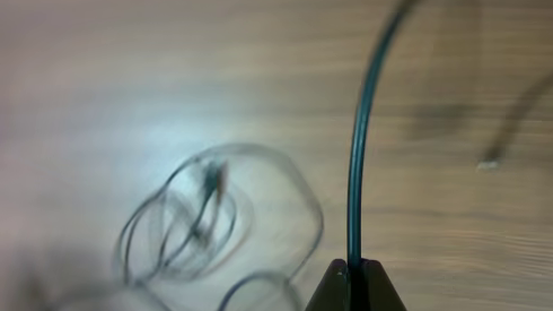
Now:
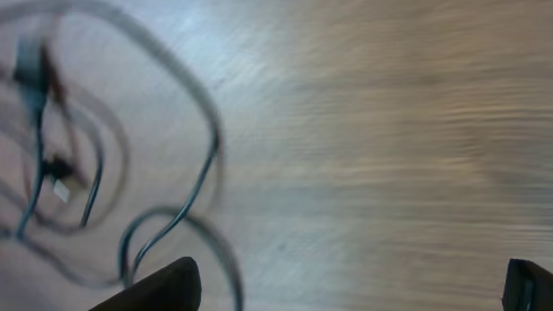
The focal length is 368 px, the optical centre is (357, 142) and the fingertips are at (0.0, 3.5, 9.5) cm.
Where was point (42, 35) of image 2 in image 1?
[226, 162]
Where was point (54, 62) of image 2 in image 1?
[224, 177]
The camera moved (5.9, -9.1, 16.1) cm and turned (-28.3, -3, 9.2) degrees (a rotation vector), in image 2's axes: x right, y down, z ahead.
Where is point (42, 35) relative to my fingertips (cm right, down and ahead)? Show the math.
Match in image 1: (226, 162)
Lens distortion: small
With the camera's turn undone = (226, 162) rotated by (28.3, 3, -9.2) degrees = (227, -7)
Disparity in x = 227 - 42 = 185 px
Pixels from centre = 227 - 357 = -130 px
Depth = (focal length × move right - pixels from centre × move ahead) / disparity = (368 × 5.9 - (-130) × 16.1) / 185 = (2171.2 - (-2093)) / 185 = 4264.2 / 185 = 23.0 cm
Right of the camera ≈ -20.0 cm
Down from the camera ≈ -6.8 cm
From the fingertips = (right, down, depth) - fingertips = (-20.0, -6.8, 23.0) - (0.0, 3.5, 9.5) = (-20.0, -10.3, 13.5) cm
Would the fingertips close on that exact spot? no
